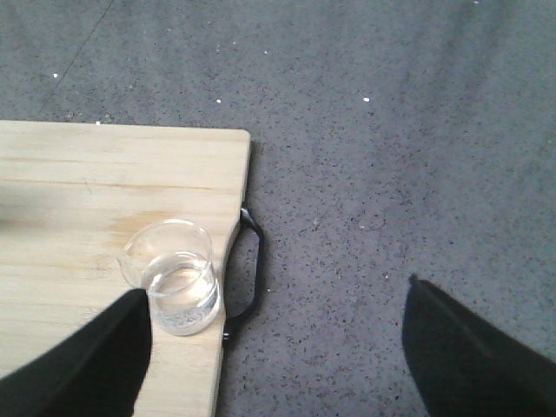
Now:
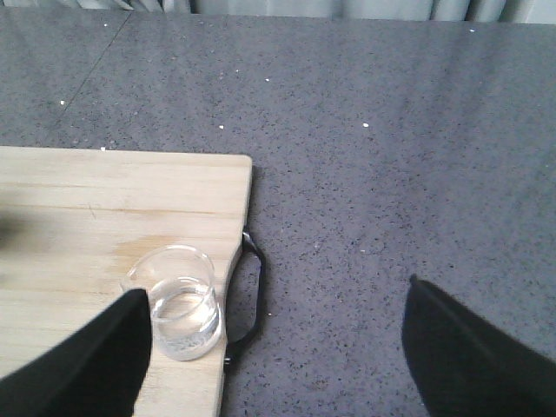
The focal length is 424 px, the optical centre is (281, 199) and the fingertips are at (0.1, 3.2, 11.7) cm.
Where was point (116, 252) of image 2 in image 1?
[113, 227]
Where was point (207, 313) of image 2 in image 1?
[205, 288]
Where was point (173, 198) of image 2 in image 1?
[170, 173]
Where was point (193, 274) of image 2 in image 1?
[191, 249]
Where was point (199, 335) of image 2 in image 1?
[197, 310]
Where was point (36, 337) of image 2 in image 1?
[35, 312]
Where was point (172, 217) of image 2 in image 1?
[169, 192]
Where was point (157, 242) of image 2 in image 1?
[154, 218]
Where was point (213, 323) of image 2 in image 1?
[211, 298]
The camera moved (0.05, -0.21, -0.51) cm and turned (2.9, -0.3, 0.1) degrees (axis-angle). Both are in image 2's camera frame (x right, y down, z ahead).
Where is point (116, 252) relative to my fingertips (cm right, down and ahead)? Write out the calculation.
Same point in image 1: (113, 227)
Lens distortion: small
With the camera's turn undone = (113, 227) rotated by (-2.9, 0.3, -0.1) degrees = (115, 249)
Shift in y = 249 - 252 = -3 px, too small to triangulate
Estimated depth ≈ 32.2 cm
Right of the camera = (x - centre x) * depth / focal length = (116 - 281) * 32.2 / 424 = -12.5 cm
Down from the camera = (y - centre y) * depth / focal length = (252 - 199) * 32.2 / 424 = 4.0 cm
Offset = (right, down, depth) - fingertips = (-12.5, 4.0, 32.2) - (0.1, 3.2, 11.7) = (-12.6, 0.8, 20.5) cm
Would the fingertips close on that exact spot? no
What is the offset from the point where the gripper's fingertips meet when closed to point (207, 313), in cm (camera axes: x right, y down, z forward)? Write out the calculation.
Same point in image 1: (205, 288)
Lens distortion: small
With the camera's turn undone = (205, 288) rotated by (-2.9, 0.3, -0.1) degrees = (207, 311)
Shift in y = 311 - 313 = -2 px, too small to triangulate
Estimated depth ≈ 25.8 cm
Right of the camera = (x - centre x) * depth / focal length = (207 - 281) * 25.8 / 424 = -4.5 cm
Down from the camera = (y - centre y) * depth / focal length = (313 - 199) * 25.8 / 424 = 6.9 cm
Offset = (right, down, depth) - fingertips = (-4.5, 6.9, 25.8) - (0.1, 3.2, 11.7) = (-4.6, 3.7, 14.1) cm
Would the fingertips close on that exact spot? no
